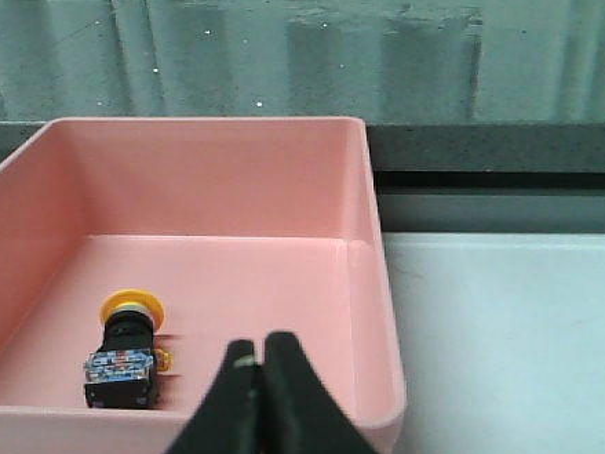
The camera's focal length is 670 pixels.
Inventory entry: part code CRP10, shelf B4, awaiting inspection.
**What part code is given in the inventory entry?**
The part code given is CRP10.

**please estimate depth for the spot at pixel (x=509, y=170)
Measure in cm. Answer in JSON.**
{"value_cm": 52.1}

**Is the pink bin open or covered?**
Open, with no lid

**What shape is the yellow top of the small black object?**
Round, like a disc

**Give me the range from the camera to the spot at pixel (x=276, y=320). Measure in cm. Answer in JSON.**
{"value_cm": 43.8}

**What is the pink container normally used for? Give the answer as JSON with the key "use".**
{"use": "holding or storing items"}

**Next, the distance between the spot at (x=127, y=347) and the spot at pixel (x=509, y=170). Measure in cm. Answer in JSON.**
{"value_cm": 31.3}

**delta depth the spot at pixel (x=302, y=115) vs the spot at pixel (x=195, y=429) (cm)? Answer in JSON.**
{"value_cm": 45.4}

